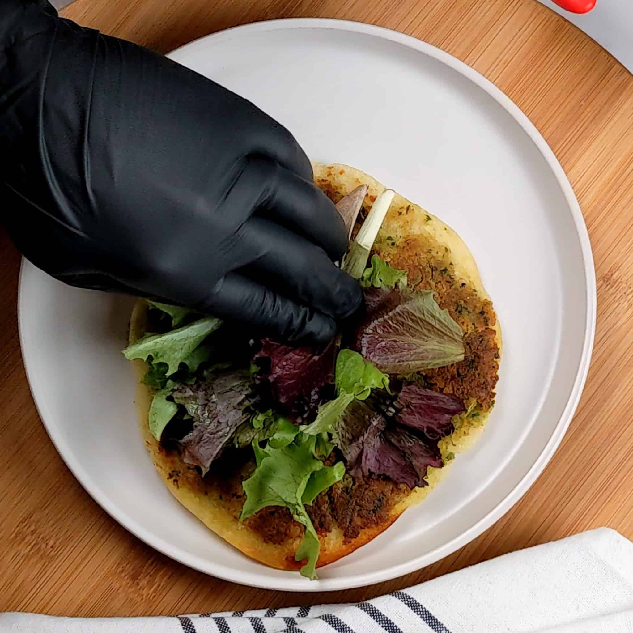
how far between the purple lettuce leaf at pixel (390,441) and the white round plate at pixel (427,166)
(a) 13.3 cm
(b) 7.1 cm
(a)
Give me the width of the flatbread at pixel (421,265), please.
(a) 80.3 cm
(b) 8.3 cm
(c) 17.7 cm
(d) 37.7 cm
(c)
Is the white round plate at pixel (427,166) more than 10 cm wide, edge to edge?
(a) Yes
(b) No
(a)
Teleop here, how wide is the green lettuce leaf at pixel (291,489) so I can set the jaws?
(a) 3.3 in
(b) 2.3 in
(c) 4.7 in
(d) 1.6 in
(d)
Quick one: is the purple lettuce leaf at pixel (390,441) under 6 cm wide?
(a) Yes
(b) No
(a)
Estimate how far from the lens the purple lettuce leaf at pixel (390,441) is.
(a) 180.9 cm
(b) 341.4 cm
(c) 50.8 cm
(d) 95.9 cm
(c)
